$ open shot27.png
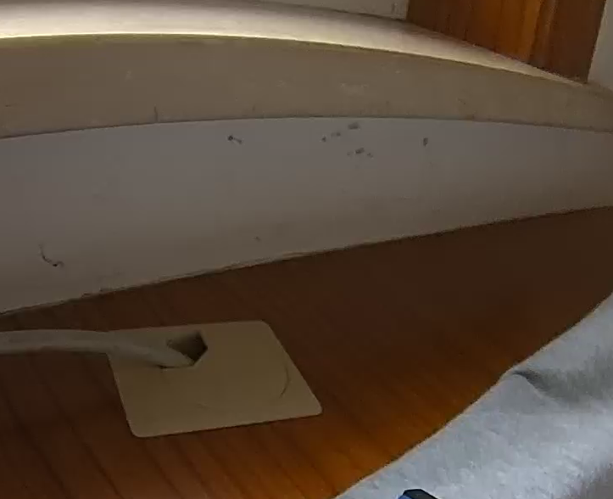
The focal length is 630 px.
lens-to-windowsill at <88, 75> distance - 6.6 inches
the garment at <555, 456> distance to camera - 7.7 inches
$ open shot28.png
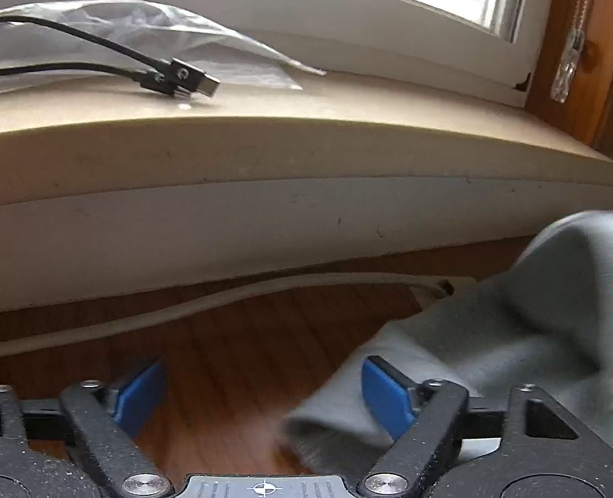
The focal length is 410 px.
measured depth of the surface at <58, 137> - 4.8 inches
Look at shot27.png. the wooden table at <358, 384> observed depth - 9.4 inches
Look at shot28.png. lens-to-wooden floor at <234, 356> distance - 7.9 inches
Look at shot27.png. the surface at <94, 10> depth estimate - 8.4 inches
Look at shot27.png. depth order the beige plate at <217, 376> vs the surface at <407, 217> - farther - The surface at <407, 217>
